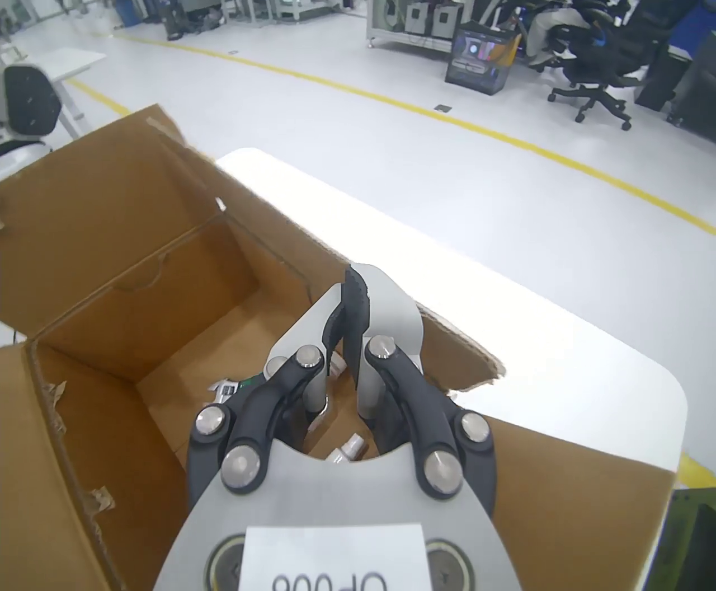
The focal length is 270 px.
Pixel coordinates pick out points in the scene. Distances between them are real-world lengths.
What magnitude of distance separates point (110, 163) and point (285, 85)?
270.9 centimetres

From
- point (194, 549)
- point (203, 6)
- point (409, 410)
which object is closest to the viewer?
point (194, 549)

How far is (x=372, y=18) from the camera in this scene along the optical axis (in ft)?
8.237

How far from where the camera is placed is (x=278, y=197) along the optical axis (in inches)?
21.76

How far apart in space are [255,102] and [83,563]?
8.839 ft

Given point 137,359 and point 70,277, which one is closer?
point 70,277

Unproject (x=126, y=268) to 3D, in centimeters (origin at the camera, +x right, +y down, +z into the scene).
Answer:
(-22.8, -2.3, 27.4)

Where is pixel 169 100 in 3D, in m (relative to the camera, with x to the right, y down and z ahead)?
(-1.567, -1.713, 2.281)

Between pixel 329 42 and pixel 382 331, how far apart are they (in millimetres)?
3991

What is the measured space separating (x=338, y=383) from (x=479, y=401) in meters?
0.177

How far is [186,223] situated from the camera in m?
0.294

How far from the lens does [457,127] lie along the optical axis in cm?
179.4

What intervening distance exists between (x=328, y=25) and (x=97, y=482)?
15.554 ft

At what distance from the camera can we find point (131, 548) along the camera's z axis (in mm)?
173

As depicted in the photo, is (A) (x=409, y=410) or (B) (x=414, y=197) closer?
(A) (x=409, y=410)

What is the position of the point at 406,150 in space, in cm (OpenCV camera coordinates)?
(39.2, -89.8, 167.2)

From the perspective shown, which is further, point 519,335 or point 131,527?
point 519,335

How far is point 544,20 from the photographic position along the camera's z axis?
81.19 inches

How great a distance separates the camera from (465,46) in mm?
1986

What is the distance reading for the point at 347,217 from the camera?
50.9 cm

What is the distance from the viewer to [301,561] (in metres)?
0.044

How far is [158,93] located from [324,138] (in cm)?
192.0

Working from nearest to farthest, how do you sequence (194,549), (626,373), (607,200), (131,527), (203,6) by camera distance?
(194,549), (131,527), (626,373), (607,200), (203,6)
